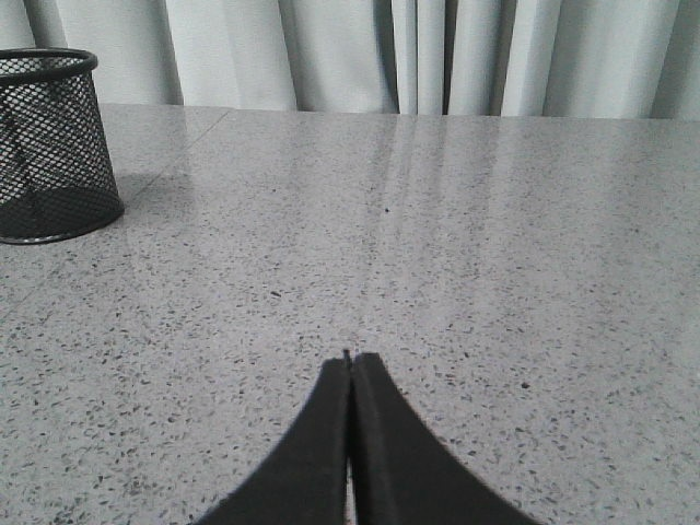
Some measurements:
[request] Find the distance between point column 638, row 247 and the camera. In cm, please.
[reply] 32.1
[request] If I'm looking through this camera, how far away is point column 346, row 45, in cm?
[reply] 59.9
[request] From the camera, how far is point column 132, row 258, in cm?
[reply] 30.6
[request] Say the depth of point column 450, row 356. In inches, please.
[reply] 9.2
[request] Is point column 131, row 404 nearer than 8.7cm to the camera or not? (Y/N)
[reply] N
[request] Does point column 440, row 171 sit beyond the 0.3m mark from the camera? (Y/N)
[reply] Y
